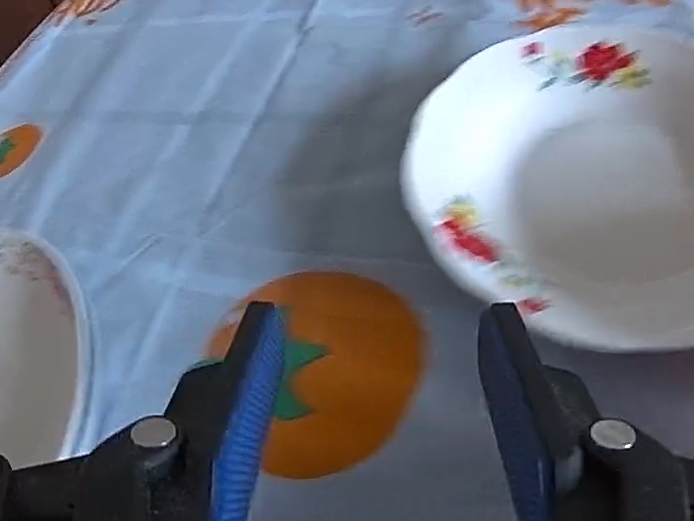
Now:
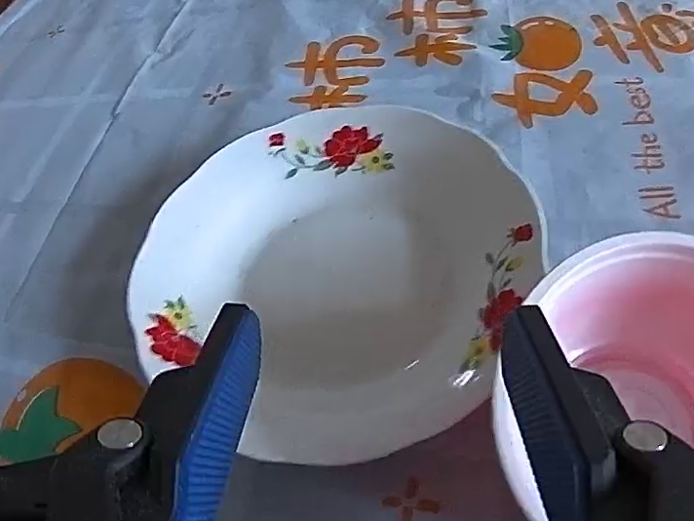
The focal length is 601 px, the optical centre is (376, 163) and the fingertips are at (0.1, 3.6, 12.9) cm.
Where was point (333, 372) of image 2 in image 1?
[630, 270]
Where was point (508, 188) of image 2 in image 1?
out of view
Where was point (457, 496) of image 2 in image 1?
out of view
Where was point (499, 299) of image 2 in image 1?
out of view
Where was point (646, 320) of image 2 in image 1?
out of view
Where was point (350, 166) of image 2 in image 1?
[606, 80]
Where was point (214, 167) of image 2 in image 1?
[472, 71]
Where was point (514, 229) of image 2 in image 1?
out of view
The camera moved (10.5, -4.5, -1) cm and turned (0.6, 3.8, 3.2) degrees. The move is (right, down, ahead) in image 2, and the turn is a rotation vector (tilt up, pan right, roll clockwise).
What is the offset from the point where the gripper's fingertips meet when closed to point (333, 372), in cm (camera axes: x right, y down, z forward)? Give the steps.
Match in image 1: (630, 270)
Lens distortion: too large to triangulate
Depth ≈ 23.6 cm
Right of the camera ≈ -1.8 cm
Down from the camera ≈ 8.6 cm
Offset = (right, down, depth) − fingertips = (-1.8, 8.6, 23.6) − (0.1, 3.6, 12.9) = (-1.9, 5.0, 10.7) cm
If I closed now, would that point be between the fingertips? no
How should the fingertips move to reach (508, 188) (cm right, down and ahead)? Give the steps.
Match in image 1: out of view, so can't triangulate
Depth ≈ 25.1 cm
Right of the camera = (x − centre x) × depth ÷ focal length = (508 − 376) × 25.1 ÷ 601 = 5.5 cm
Down from the camera = (y − centre y) × depth ÷ focal length = (188 − 163) × 25.1 ÷ 601 = 1.0 cm
Offset = (right, down, depth) − fingertips = (5.5, 1.0, 25.1) − (0.1, 3.6, 12.9) = (5.4, -2.6, 12.2) cm
If I closed now, would that point be between the fingertips? no
